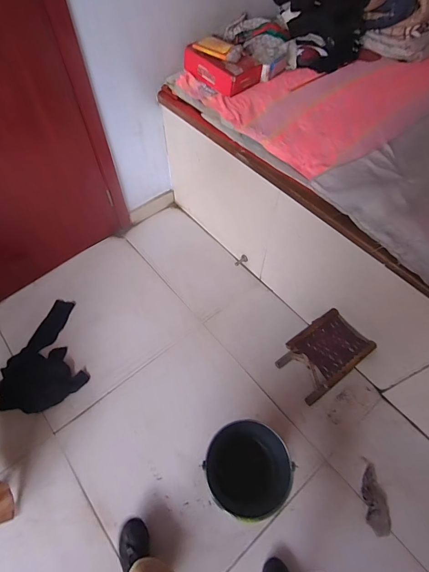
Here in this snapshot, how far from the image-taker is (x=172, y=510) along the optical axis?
48.06 inches

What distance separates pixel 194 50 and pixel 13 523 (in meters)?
2.029

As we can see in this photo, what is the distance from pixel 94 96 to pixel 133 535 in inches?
65.54

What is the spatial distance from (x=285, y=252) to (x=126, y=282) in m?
0.833

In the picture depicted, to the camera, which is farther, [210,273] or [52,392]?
[210,273]

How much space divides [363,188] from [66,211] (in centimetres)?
136.9

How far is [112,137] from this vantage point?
4.965 ft

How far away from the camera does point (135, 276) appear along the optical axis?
5.695 feet

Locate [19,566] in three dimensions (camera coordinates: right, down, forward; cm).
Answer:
(-67.9, 97.5, 113.1)

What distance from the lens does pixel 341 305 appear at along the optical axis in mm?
1350

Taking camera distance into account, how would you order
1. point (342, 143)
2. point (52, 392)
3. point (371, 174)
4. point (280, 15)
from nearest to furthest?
point (371, 174)
point (342, 143)
point (52, 392)
point (280, 15)

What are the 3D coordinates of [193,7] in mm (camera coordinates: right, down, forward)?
(-89, -1172, 1369)

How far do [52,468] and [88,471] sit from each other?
0.142m

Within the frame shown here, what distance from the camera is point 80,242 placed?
180.0 cm

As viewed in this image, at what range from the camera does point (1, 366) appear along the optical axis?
1.461 metres

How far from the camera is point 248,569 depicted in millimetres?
1118

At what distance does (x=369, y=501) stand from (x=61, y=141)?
1.932 m

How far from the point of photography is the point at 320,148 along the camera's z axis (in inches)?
48.20

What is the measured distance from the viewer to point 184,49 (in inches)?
57.36

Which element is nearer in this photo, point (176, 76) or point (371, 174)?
point (371, 174)

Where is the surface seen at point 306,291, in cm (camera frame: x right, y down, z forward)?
(42.4, 2.6, 149.4)

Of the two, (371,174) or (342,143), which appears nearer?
(371,174)

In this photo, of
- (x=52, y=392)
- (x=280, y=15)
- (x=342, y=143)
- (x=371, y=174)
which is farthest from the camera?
(x=280, y=15)
